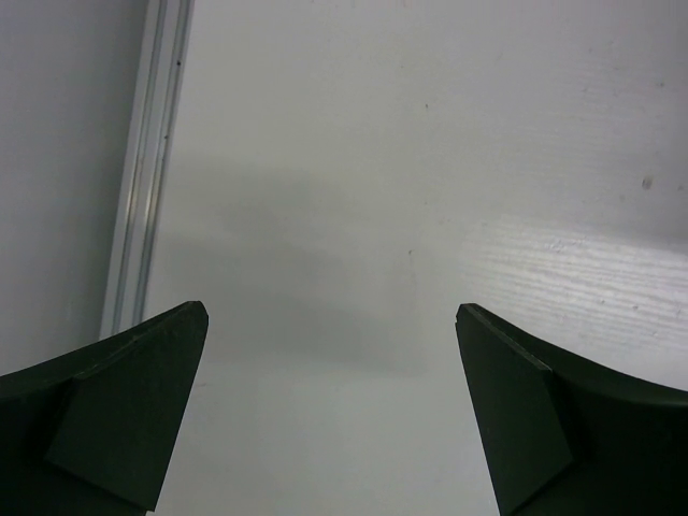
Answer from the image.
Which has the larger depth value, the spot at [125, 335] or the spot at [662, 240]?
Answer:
spot at [662, 240]
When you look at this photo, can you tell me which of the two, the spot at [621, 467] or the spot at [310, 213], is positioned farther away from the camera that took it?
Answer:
spot at [310, 213]
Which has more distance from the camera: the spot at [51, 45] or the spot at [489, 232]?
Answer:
spot at [51, 45]
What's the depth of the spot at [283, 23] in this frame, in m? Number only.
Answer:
0.278
